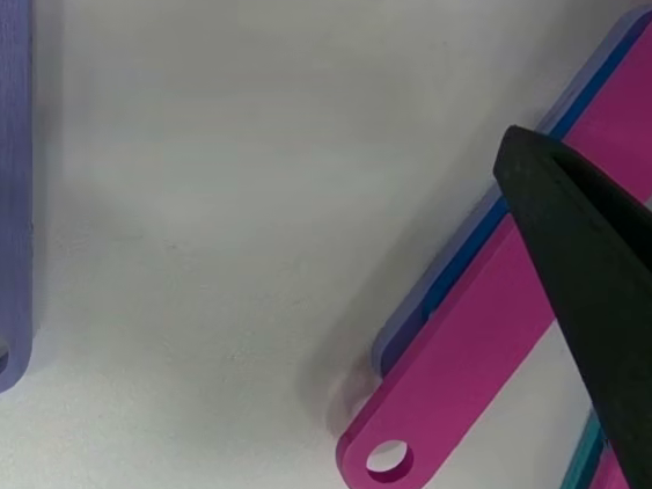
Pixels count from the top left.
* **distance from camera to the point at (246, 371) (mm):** 152
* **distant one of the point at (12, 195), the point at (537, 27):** point at (537, 27)
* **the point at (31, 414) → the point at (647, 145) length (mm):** 125
